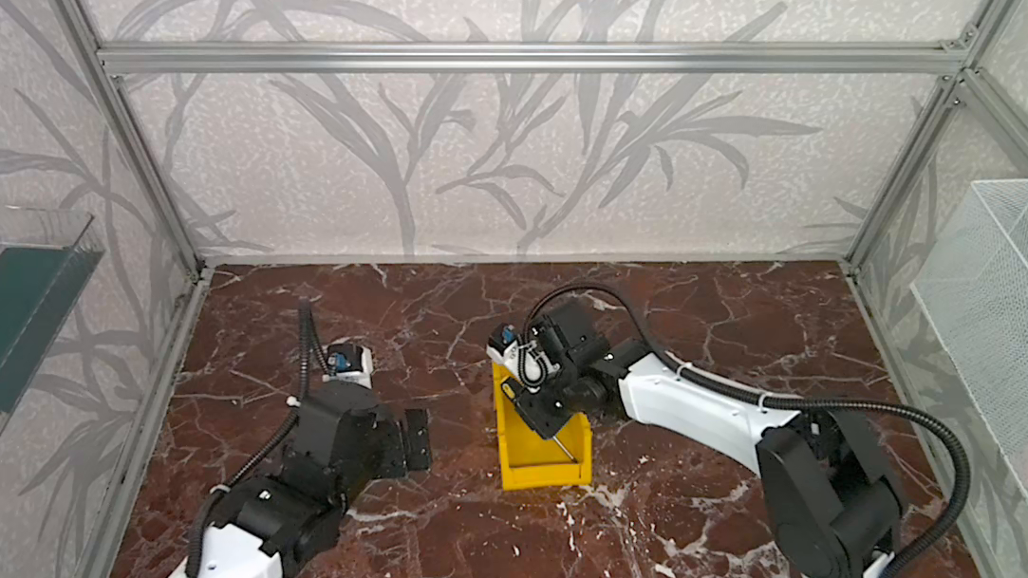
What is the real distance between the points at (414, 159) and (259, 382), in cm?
42.5
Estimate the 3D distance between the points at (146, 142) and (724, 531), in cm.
101.1
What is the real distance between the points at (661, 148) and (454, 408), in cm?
52.5
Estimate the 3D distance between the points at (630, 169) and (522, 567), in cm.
64.8
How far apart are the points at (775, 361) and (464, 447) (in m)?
0.51
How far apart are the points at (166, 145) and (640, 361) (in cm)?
82.4
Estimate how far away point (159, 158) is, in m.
1.10
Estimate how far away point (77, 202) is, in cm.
95.6
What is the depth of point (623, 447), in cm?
100.5
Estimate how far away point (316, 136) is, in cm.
108.4
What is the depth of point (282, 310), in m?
1.17
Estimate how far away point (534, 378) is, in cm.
87.0
